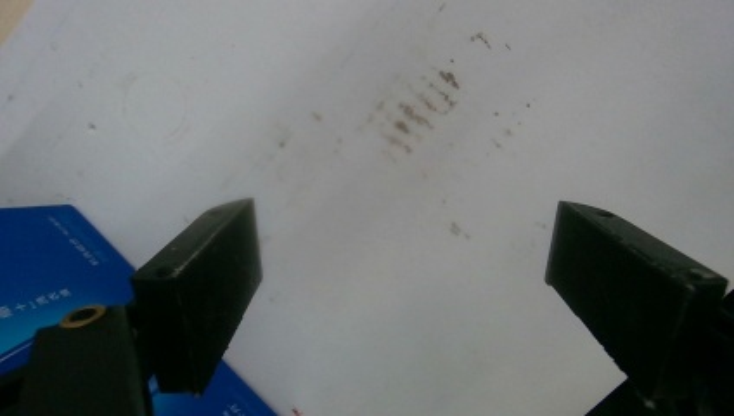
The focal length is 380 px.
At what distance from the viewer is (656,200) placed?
25.0 cm

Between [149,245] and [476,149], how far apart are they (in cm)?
25.2

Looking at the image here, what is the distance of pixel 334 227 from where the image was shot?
27.2cm

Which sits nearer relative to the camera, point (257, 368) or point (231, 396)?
point (231, 396)

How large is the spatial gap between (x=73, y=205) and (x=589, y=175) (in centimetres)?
38.0

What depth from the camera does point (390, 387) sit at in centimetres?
28.0

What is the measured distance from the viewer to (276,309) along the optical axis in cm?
28.1

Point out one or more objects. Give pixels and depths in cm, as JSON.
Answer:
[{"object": "blue box", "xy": [44, 260], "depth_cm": 23.2}]

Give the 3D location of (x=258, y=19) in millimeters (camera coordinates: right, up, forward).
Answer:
(-76, 132, 263)

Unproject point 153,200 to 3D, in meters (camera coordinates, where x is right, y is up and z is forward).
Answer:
(-0.162, 0.006, 0.282)

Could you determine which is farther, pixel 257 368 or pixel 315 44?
pixel 257 368

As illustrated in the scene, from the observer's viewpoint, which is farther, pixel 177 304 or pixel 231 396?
pixel 231 396

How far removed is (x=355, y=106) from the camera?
0.262 meters

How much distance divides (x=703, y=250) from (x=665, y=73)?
121 mm

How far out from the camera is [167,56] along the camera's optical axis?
27.1 cm

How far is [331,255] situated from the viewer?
0.899 ft

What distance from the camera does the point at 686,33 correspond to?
9.40 inches

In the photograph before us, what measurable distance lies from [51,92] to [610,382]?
46.4 centimetres
